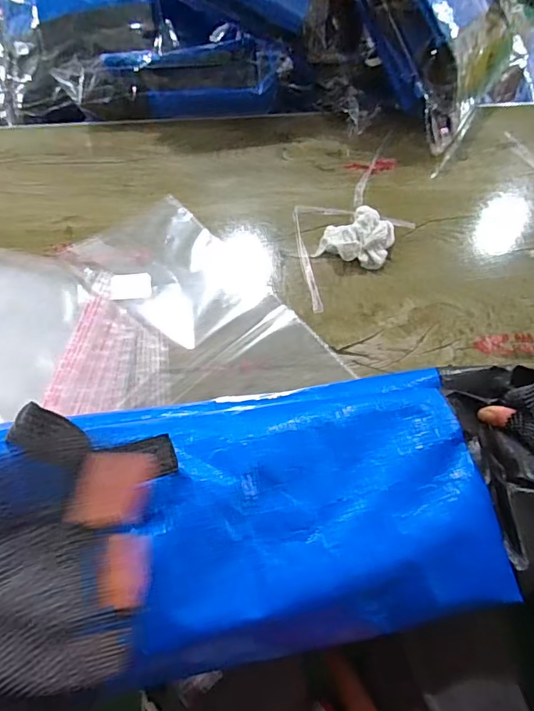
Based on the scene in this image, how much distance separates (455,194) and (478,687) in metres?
0.527

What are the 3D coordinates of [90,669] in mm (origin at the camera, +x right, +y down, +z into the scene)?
(-94, 168, 259)

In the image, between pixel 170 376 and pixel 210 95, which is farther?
pixel 210 95

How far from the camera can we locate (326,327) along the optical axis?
1.728ft

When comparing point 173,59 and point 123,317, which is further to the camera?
point 173,59

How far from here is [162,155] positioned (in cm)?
62.7

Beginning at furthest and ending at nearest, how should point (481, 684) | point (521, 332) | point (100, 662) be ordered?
point (521, 332) → point (481, 684) → point (100, 662)

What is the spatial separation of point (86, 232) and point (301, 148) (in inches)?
11.72

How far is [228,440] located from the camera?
365 millimetres

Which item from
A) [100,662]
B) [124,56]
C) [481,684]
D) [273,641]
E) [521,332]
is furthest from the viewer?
[124,56]

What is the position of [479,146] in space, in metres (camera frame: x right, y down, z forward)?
(0.292, -0.287, 0.663)

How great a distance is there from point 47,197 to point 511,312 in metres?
0.564

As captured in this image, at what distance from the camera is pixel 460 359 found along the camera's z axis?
51.6 cm

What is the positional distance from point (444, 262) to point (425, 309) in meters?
0.074

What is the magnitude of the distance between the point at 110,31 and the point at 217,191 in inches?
13.83

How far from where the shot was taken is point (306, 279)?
54.8 centimetres

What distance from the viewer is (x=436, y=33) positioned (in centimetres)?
55.7

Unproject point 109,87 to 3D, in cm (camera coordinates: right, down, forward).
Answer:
(-20.2, -34.2, 61.6)

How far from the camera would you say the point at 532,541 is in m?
0.405

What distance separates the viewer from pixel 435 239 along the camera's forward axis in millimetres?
583

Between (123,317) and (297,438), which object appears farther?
(123,317)

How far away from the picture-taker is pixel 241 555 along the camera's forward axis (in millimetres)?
342

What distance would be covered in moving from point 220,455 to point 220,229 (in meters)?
0.321
